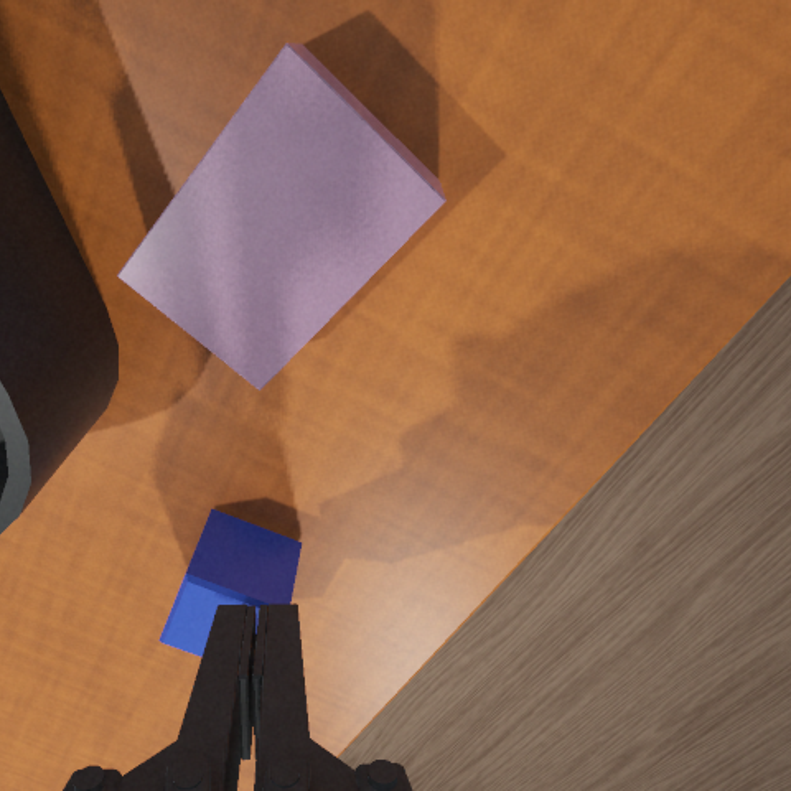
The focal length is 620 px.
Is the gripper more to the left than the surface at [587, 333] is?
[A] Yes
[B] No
[A]
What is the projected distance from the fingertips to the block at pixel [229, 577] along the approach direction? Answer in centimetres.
1.1 centimetres
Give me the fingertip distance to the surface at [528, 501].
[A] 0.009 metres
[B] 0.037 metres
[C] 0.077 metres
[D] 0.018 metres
[C]
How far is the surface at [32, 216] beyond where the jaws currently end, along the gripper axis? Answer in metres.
0.005 metres
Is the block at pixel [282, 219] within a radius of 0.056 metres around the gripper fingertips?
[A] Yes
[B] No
[B]
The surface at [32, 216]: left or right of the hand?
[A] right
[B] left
[B]
